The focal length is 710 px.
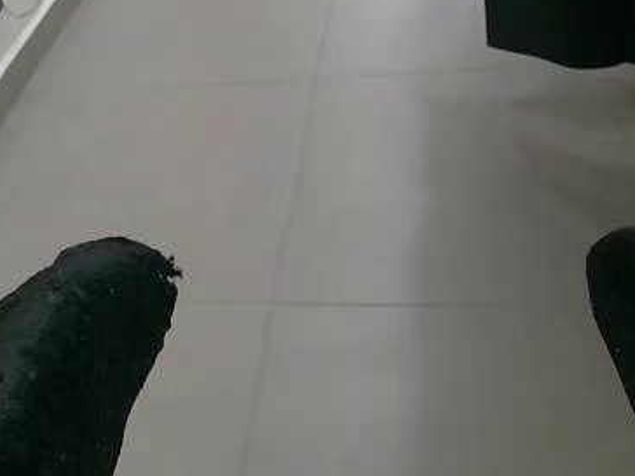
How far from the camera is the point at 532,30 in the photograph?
0.970 m

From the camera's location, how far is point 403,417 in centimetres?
91.7

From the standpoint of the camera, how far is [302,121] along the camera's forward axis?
131.7 centimetres

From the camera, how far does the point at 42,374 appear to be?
0.226 feet

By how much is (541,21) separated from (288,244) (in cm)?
49.8

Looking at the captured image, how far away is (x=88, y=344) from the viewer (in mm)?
78

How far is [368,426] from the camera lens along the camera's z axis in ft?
3.013

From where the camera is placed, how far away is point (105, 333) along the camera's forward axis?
0.272 feet

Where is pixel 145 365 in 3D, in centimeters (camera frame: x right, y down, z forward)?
(-2.3, 1.7, 9.7)

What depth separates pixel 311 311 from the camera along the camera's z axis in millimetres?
1040

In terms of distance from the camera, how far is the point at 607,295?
98 millimetres

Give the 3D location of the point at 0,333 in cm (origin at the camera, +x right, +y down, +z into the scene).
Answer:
(-3.3, 1.0, 7.4)

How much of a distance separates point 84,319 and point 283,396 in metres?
0.906

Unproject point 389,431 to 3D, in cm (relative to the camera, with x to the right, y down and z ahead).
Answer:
(9.1, 24.3, 90.9)
